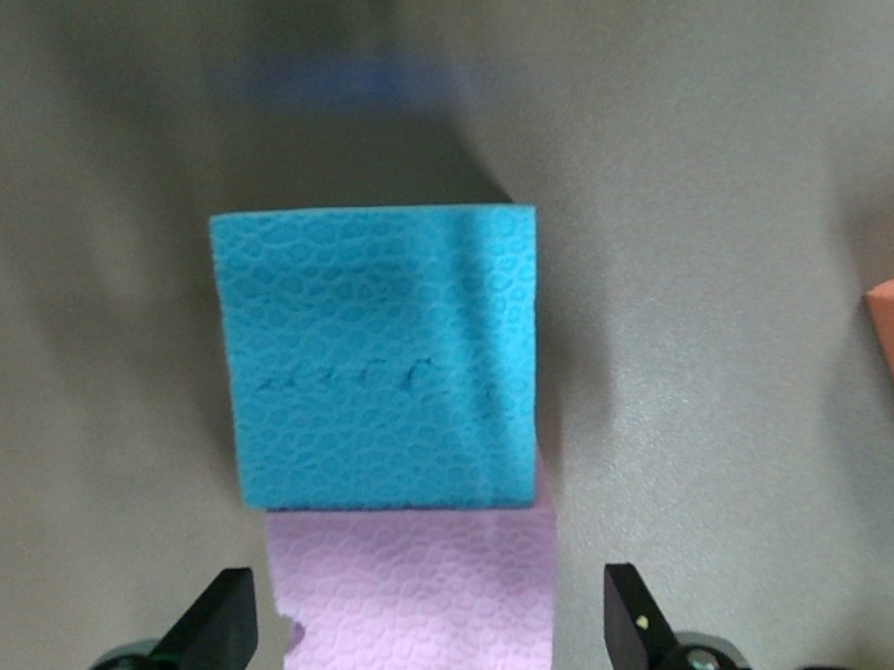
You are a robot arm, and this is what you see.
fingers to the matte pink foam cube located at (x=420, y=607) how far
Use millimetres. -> It measures 36 mm.
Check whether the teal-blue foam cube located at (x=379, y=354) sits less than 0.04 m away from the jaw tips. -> No
